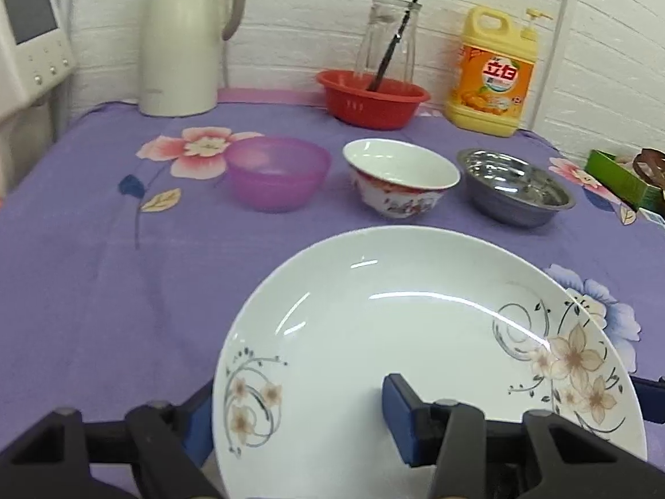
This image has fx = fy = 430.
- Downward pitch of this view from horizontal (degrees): 34
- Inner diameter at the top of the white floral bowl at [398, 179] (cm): 10.2
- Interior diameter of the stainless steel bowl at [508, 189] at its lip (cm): 12.6
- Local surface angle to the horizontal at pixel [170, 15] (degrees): 80
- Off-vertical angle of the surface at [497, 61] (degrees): 5
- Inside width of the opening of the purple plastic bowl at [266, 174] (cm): 8.8
